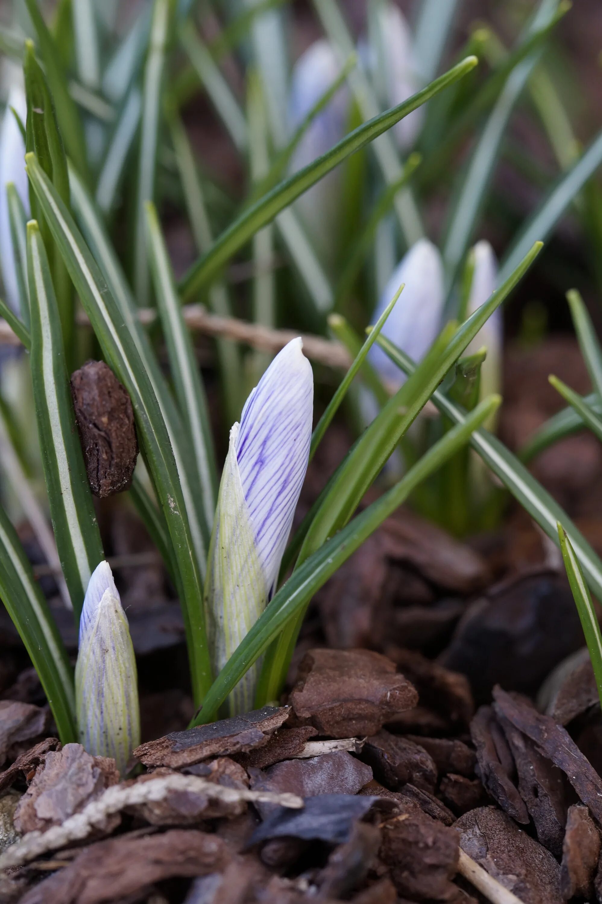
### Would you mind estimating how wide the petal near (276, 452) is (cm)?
1.2 cm

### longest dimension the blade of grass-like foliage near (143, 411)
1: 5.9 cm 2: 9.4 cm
2

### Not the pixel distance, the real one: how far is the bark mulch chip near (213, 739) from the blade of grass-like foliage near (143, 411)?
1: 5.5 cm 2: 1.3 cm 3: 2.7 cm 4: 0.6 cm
1

